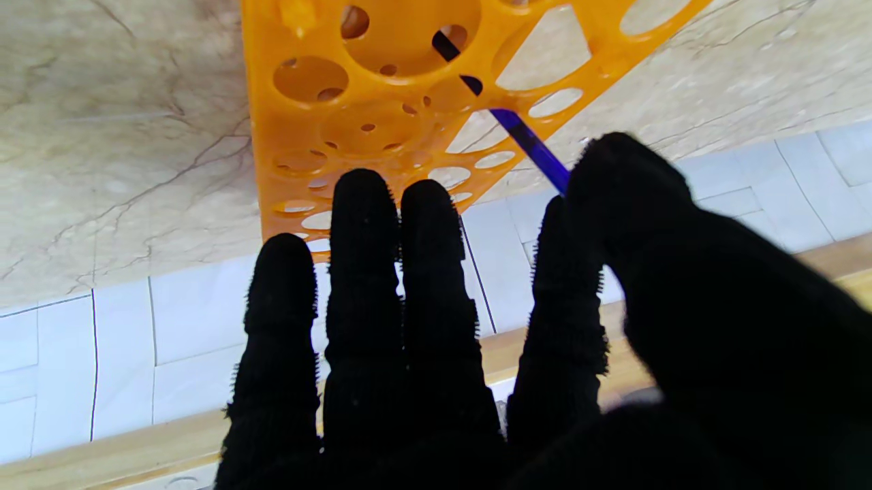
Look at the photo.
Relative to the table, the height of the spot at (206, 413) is 129 mm.
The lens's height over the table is 116 mm.
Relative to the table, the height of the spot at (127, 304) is 21 mm.
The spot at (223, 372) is 99 mm above the table.
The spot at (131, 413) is 116 mm above the table.
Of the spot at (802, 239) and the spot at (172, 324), the spot at (802, 239) is higher.
